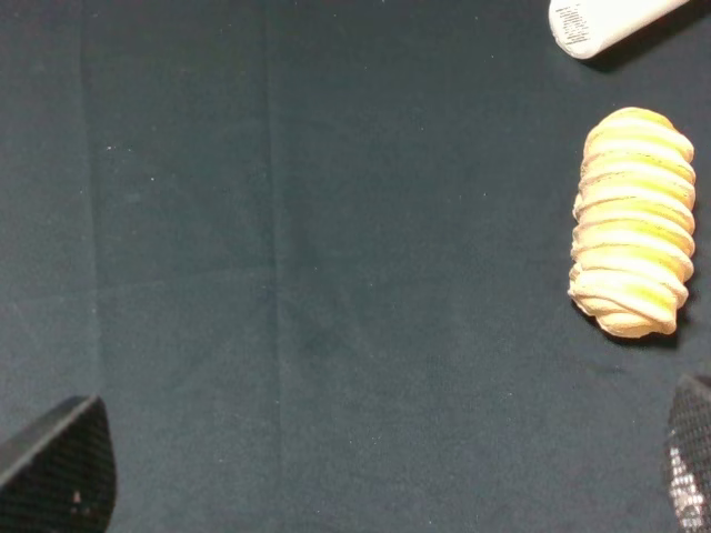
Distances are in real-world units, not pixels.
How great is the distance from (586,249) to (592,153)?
6.9cm

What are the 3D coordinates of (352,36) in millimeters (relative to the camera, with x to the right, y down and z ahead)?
(-1, -167, 500)

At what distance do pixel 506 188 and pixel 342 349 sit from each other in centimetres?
15.0

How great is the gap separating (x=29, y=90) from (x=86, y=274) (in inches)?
6.36

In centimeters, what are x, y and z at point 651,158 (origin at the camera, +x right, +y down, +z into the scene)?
(17.0, -6.0, 39.0)

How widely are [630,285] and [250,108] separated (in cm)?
27.0

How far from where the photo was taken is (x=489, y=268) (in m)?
0.400

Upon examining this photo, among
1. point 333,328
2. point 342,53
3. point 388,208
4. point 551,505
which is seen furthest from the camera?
point 342,53

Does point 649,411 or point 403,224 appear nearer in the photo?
point 649,411

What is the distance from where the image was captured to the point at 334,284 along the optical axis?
397 millimetres

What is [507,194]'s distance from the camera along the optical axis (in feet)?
1.400

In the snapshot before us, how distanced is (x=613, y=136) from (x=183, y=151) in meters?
0.270

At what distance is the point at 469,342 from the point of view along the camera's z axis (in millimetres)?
377

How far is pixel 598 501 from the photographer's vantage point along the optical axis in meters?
0.335

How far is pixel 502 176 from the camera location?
434 mm

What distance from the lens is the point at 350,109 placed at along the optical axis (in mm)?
464

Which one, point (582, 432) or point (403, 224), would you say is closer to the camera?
point (582, 432)

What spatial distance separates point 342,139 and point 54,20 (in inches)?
9.61

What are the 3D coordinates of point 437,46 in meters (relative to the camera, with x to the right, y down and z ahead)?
(0.060, -0.157, 0.494)

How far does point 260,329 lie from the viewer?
383 millimetres

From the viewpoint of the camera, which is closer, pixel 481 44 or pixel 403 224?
pixel 403 224

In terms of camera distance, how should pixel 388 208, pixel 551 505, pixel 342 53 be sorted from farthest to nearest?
pixel 342 53 → pixel 388 208 → pixel 551 505

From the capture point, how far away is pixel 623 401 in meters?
0.359
